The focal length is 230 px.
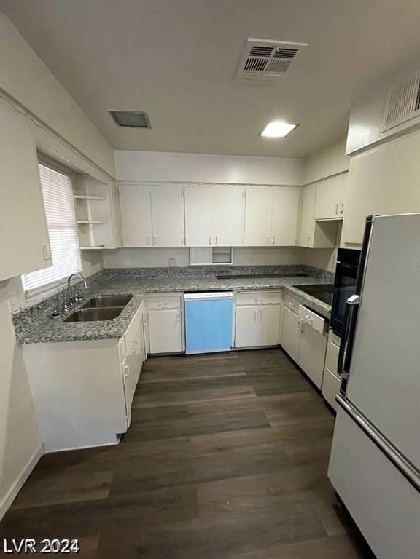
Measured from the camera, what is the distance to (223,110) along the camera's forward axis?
1.91 meters

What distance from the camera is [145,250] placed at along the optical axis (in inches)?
133

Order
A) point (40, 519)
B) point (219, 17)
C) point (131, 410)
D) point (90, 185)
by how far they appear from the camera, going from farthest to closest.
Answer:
1. point (90, 185)
2. point (131, 410)
3. point (40, 519)
4. point (219, 17)

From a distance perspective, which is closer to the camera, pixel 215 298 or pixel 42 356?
pixel 42 356

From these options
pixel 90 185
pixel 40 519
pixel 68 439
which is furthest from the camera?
pixel 90 185

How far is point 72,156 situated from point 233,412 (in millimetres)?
2593

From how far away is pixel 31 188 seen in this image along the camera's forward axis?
4.31 ft

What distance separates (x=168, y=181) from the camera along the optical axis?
2.98 m

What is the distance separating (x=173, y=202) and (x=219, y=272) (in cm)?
122

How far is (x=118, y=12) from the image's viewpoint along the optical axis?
41.3 inches

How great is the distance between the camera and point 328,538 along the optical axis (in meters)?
1.25

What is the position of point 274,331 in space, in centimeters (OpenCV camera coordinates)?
(89, 72, 318)

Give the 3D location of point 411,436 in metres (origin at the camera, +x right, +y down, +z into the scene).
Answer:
(0.79, 0.62, 0.91)

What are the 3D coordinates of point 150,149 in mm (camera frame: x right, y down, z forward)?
(-726, -1591, 2822)

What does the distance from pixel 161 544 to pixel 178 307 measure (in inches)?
79.5

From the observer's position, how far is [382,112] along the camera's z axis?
160cm

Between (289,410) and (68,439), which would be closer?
(68,439)

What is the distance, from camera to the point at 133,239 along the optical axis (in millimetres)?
3049

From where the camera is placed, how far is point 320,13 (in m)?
1.05

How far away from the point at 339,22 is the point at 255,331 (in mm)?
2815

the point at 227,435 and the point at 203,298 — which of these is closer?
the point at 227,435

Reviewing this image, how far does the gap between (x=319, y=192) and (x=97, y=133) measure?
99.4 inches

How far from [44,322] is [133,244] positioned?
1.53m
